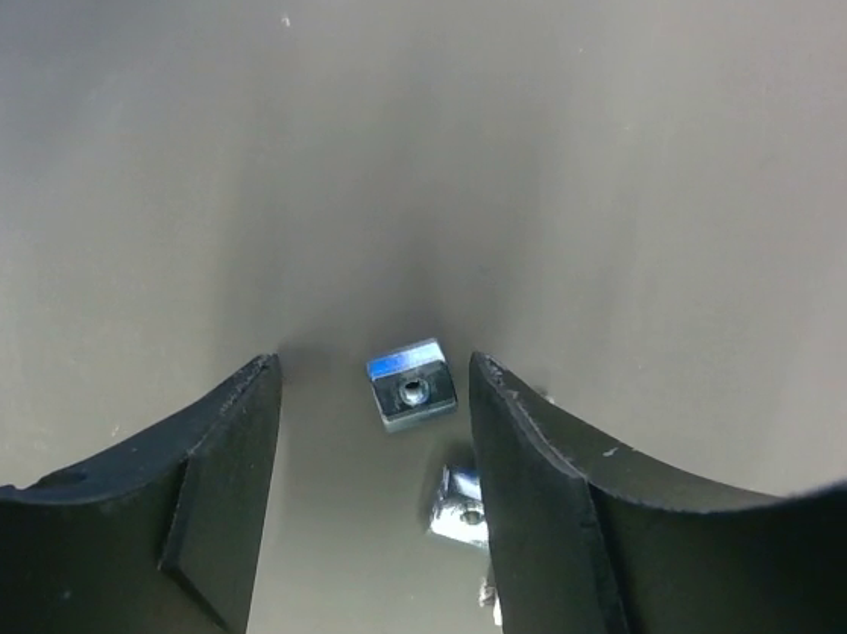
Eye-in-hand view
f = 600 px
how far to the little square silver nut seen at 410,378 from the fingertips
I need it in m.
0.010 m.
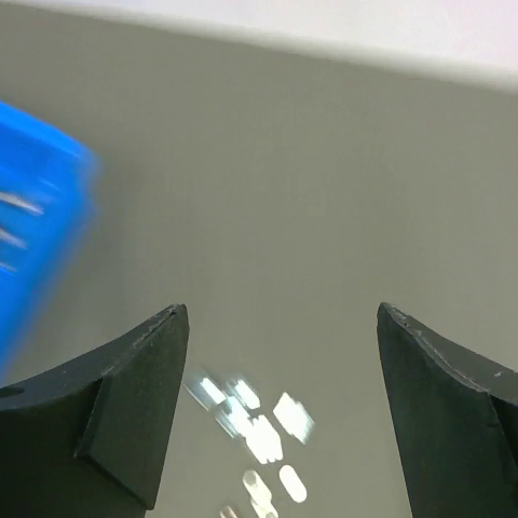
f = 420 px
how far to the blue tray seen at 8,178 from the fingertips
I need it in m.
0.292 m.
